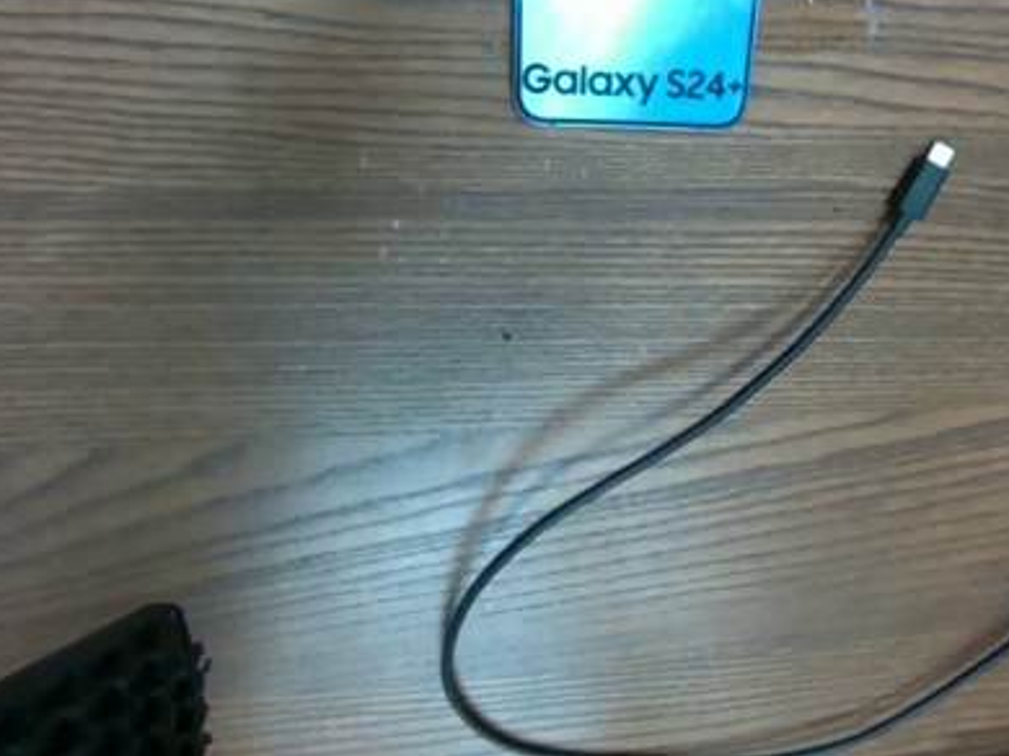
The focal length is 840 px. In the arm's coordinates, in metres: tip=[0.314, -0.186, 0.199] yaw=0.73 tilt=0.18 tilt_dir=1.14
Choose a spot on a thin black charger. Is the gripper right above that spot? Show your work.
Thin black charger: at (684, 436)
Where the gripper would land: (504, 227)
Offset right in the image ≈ 0.066 m
Offset up in the image ≈ -0.085 m
Image right, in the arm's axes = (cos(yaw), sin(yaw)) = (cos(0.73), sin(0.73)) = (0.745, 0.667)
Image up, in the arm's axes = (-sin(yaw), cos(yaw)) = (-0.667, 0.745)
Move = offset right · image right + offset up · image up = 0.066 · (0.745, 0.667) + (-0.085) · (-0.667, 0.745) = (0.106, -0.019) m
New position = tip + move = (0.314, -0.186) + (0.106, -0.019) = (0.420, -0.205) m
Length of the move = √(0.106² + (-0.019)²) = 0.108 m
Lined up (within 0.02 m)? 0.108 ≥ 0.02, so no
